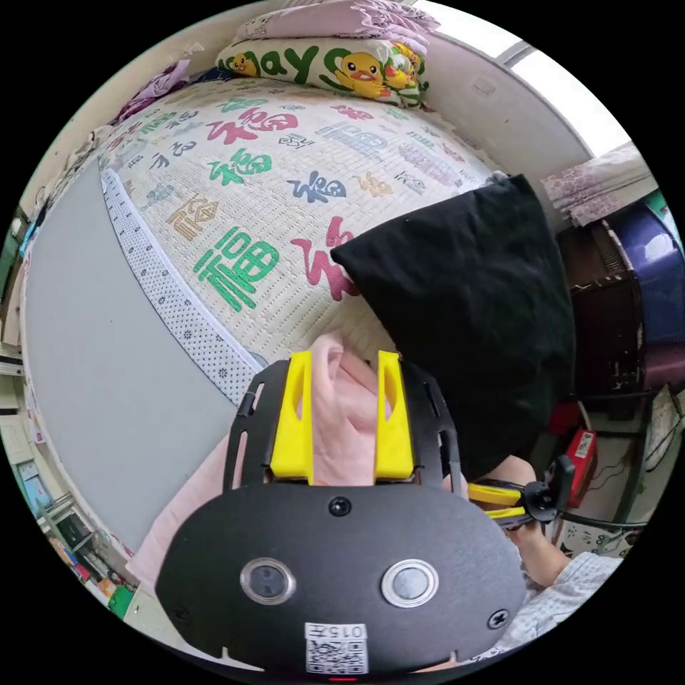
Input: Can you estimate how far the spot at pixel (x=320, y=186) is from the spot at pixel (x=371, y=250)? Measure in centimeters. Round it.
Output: approximately 19 centimetres
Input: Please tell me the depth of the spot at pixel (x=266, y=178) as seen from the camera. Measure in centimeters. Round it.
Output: approximately 24 centimetres
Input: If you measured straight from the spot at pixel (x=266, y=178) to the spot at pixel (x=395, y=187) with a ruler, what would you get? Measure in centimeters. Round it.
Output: approximately 23 centimetres
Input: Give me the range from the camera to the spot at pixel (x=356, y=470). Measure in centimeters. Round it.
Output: approximately 18 centimetres
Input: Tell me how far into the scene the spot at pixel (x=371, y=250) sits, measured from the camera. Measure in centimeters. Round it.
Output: approximately 18 centimetres
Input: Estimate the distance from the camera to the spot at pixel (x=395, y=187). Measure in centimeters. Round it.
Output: approximately 30 centimetres
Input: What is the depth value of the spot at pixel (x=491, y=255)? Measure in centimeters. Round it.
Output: approximately 17 centimetres
